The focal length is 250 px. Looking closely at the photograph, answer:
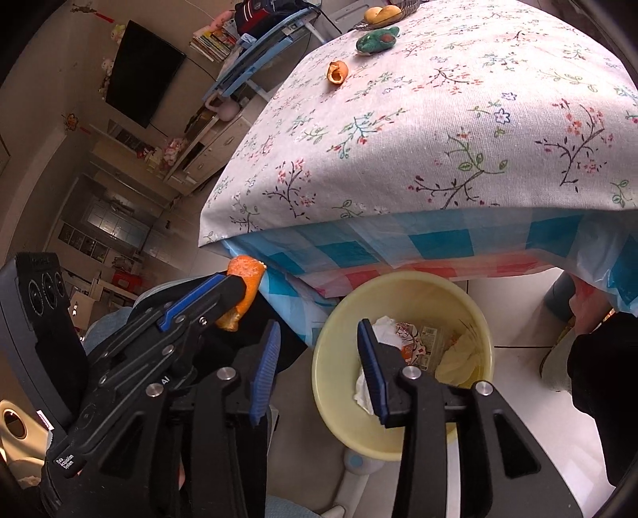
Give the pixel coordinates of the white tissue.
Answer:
[385,332]

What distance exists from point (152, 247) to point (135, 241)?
0.845 m

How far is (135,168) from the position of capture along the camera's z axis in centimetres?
275.4

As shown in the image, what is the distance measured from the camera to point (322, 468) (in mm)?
441

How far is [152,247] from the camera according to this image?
10.801ft

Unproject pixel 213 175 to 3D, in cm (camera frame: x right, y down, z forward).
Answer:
(-105.7, -92.2, 216.7)

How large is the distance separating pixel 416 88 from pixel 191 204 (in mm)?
2795

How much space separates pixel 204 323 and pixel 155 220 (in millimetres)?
4783

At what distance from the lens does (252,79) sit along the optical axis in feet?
4.299

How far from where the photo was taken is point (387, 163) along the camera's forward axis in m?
0.128

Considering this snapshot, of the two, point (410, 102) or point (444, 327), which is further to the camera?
point (444, 327)

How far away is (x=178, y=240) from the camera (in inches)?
87.53

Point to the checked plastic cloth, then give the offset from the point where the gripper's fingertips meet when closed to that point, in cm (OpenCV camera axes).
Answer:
[399, 247], offset (7.6, -5.6, 9.8)

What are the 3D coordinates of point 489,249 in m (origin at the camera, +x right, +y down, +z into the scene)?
(0.157, -0.017, 0.185)

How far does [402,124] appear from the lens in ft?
0.382

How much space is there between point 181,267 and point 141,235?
3.039 m

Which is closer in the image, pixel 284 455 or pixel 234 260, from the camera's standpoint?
pixel 234 260

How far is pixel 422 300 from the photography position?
0.307 metres

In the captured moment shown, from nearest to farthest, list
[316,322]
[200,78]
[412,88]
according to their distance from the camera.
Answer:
[412,88] → [316,322] → [200,78]
